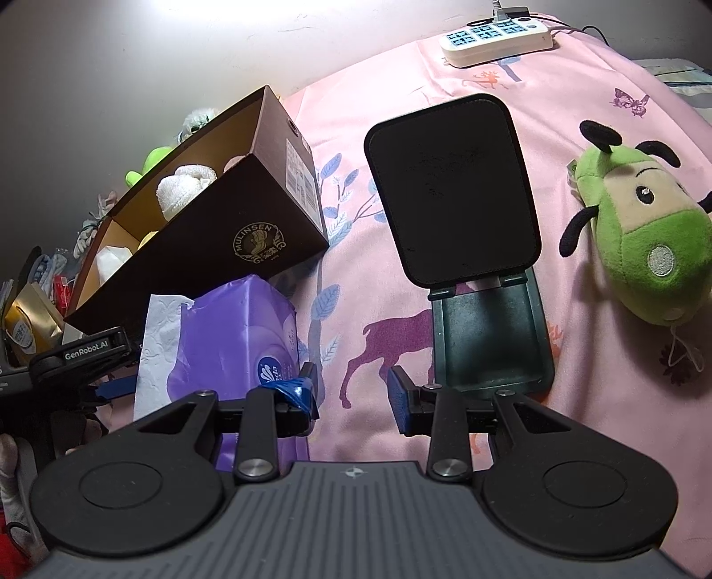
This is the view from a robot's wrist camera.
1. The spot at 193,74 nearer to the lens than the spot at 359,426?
no
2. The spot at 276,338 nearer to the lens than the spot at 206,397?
no
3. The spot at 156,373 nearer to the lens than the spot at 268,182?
yes
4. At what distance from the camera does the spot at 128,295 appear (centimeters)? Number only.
26.8
